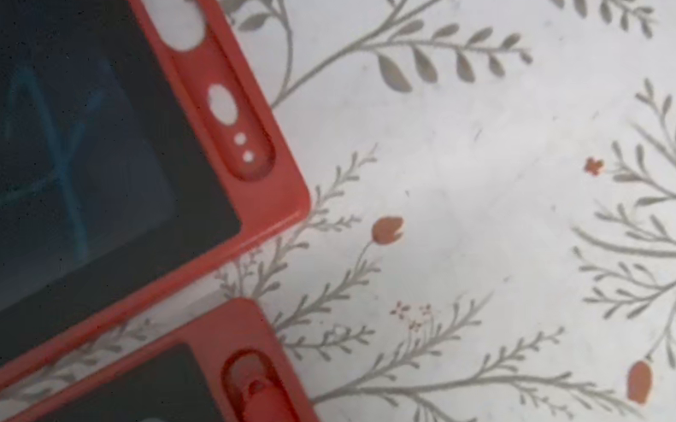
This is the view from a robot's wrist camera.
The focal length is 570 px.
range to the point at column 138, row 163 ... 11.9 cm
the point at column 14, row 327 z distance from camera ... 11.1 cm
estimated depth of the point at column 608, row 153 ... 12.5 cm
